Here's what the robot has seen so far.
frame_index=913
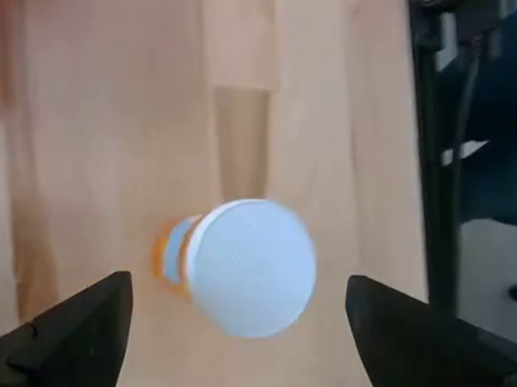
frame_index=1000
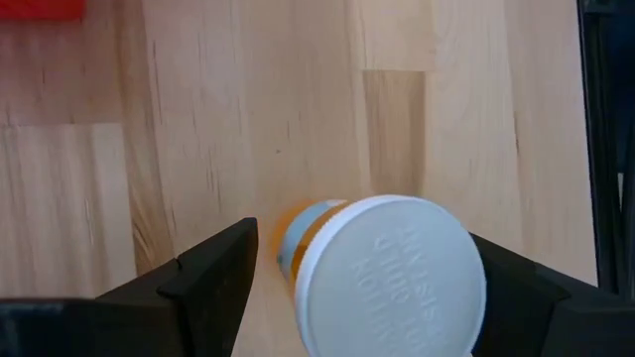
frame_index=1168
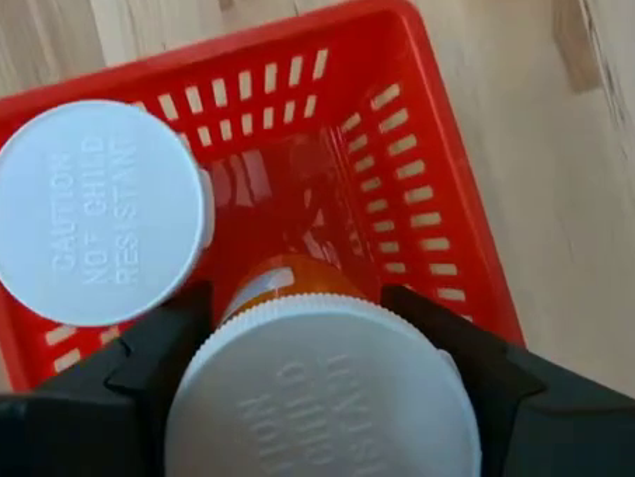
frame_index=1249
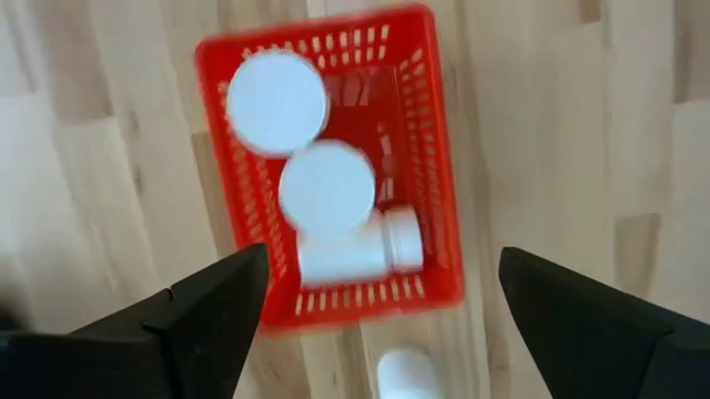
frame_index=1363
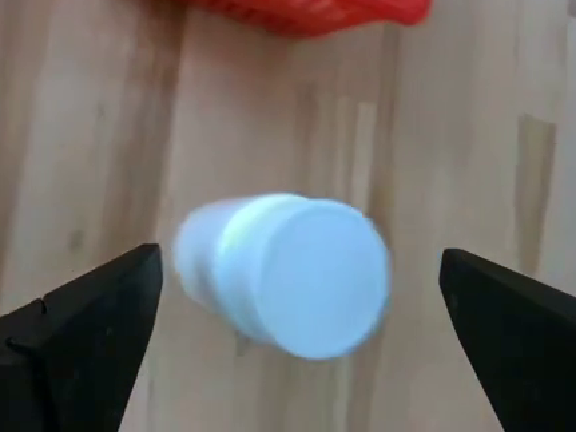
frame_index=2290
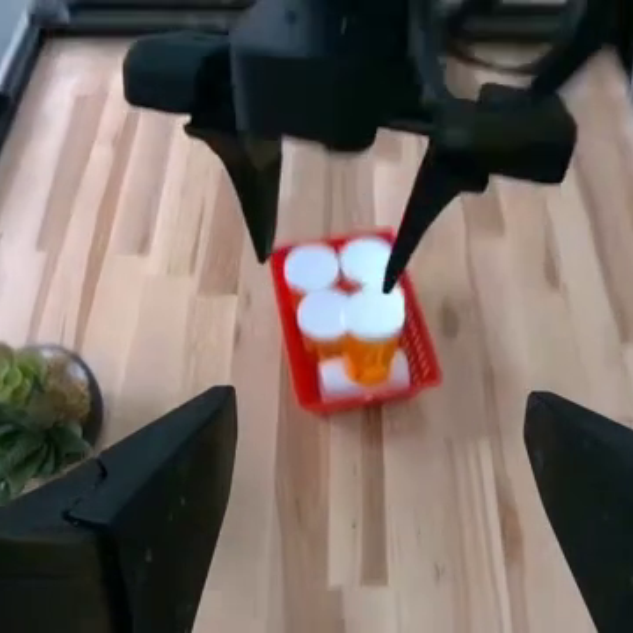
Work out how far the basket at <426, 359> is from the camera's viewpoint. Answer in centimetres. 45.1 centimeters
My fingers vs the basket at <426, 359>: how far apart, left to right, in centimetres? Right: 5.9 centimeters
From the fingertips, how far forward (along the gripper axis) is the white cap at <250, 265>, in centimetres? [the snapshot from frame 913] 2.3 centimeters
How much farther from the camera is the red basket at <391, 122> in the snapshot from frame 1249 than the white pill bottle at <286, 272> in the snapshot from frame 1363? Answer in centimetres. 13.2 centimeters
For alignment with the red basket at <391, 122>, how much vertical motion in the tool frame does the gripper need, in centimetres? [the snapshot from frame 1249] Up: 2.6 centimeters
